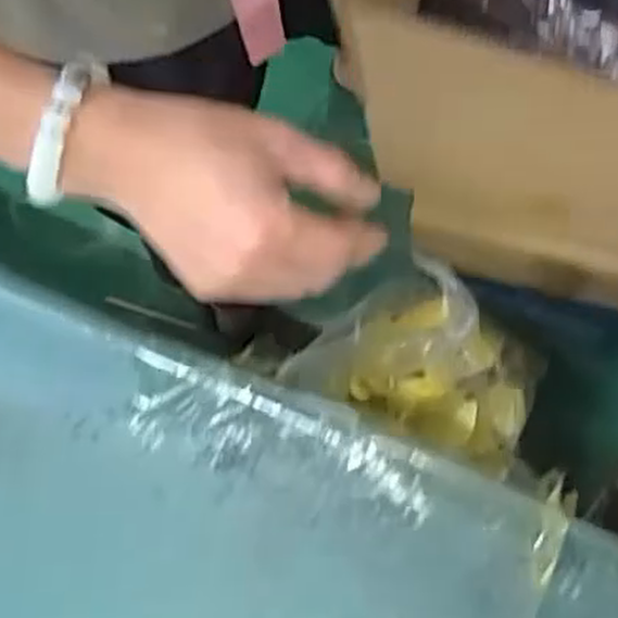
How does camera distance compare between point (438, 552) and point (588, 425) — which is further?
point (588, 425)

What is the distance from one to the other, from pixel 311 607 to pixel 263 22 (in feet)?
1.399

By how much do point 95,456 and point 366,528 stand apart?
210mm

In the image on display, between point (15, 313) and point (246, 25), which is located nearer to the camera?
point (246, 25)

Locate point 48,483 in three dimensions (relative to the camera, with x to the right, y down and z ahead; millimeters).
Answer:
(-190, 129, 676)

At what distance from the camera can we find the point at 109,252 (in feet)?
4.706

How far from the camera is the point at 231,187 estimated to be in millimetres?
378

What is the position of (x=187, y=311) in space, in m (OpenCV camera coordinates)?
(-0.187, 0.002, 1.387)

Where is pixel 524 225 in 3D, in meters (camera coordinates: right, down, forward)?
(0.202, -0.079, 0.787)

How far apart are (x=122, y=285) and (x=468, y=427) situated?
2.313ft

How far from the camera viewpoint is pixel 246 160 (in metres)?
0.382

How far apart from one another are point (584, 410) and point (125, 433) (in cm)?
83.8

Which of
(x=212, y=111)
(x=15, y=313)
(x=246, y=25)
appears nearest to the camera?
(x=212, y=111)

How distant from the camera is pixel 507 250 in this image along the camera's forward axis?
0.826 meters

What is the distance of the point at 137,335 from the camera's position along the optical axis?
2.261ft

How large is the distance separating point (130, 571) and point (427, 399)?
375 mm

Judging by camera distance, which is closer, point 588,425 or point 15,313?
point 15,313

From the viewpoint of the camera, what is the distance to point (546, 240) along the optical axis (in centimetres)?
79.3

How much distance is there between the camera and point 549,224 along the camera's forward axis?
0.774 meters

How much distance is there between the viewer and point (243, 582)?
65.6 cm

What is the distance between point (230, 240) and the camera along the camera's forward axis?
38.7 centimetres

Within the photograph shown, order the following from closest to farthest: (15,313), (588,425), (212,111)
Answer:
(212,111) < (15,313) < (588,425)

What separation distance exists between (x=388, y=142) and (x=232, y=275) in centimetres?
41.0
